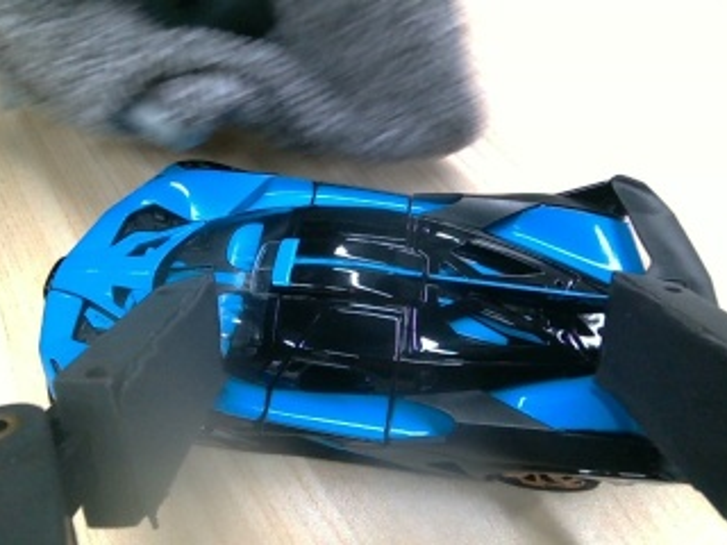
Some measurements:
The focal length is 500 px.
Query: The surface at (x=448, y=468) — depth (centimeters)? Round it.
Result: 10 centimeters.
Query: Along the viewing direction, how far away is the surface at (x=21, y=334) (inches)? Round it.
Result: 5 inches.
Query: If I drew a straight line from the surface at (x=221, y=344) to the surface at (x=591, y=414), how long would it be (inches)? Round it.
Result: 3 inches.
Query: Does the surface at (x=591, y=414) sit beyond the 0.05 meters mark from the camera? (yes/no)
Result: Yes.
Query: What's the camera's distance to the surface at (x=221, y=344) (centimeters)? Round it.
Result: 9 centimeters.
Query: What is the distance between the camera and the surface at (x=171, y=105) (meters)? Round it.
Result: 0.13 meters.
